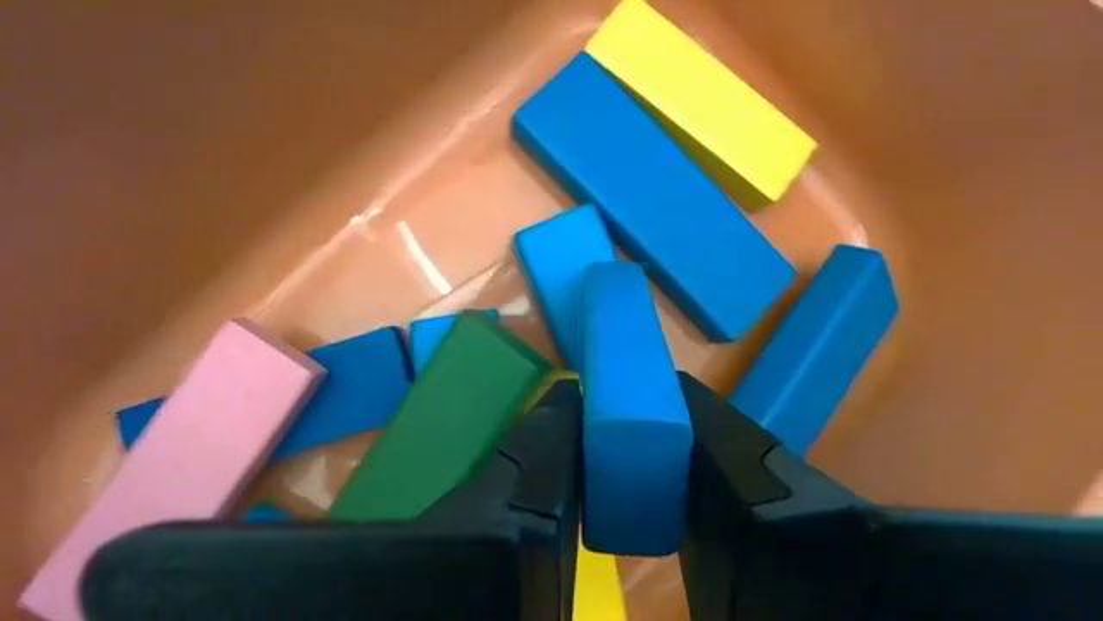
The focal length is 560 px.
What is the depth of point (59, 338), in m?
0.119
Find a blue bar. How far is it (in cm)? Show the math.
Pixel: (588, 131)
Opposite edges: (544, 87), (763, 315)
Apparent span = √((763 - 544)² + (315 - 87)²) = 316 px
True span ≈ 8.9 cm
Depth = focal length × true span / apparent span = 560 × 8.9 / 316 = 15.8 cm
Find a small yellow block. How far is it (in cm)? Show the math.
Pixel: (741, 138)
Opposite edges: (671, 133), (726, 68)
Apparent span = √((726 - 671)² + (133 - 68)²) = 85 px
True span ≈ 2.5 cm
Depth = focal length × true span / apparent span = 560 × 2.5 / 85 = 16.5 cm
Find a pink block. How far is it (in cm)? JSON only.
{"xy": [200, 451], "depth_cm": 12.3}
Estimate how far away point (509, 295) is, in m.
0.163
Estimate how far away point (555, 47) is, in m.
0.168
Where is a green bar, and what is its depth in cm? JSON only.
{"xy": [479, 378], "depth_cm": 13.5}
